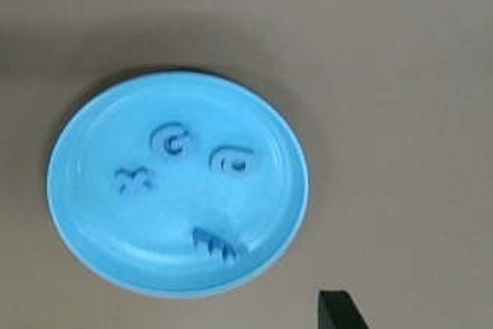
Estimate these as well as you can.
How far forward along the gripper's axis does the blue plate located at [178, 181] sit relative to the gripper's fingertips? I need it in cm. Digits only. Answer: 30
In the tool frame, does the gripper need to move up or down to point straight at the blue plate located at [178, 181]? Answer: down
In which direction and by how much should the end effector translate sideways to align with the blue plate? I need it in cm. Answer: 1 to the right
